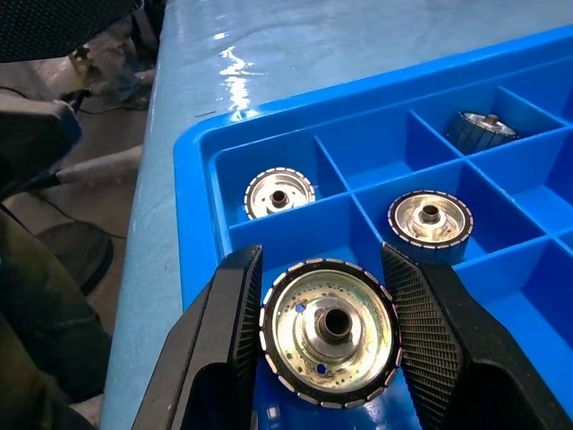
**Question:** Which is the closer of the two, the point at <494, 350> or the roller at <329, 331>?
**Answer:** point at <494, 350>

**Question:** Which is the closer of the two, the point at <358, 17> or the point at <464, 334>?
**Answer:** point at <464, 334>

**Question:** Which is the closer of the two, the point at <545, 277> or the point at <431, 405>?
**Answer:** point at <431, 405>

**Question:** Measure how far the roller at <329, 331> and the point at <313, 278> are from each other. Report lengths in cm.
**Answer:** 1.8

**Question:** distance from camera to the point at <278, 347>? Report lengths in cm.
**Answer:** 9.3

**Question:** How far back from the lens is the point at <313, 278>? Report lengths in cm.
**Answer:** 10.3

